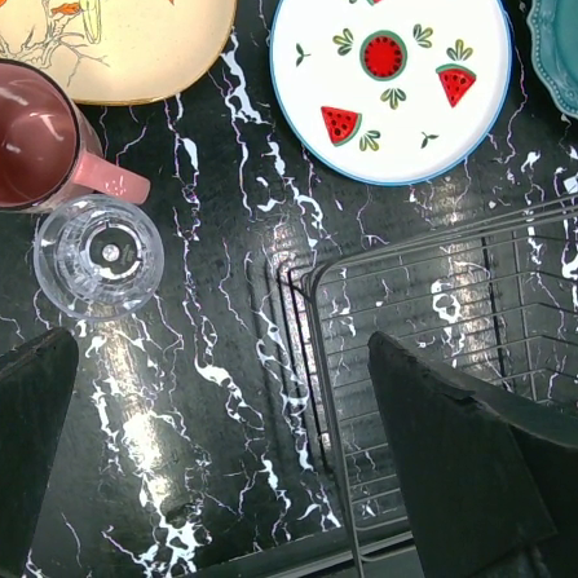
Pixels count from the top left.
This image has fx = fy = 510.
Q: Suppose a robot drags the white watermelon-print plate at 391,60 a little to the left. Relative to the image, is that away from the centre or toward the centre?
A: toward the centre
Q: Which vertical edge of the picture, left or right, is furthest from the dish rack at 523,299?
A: left
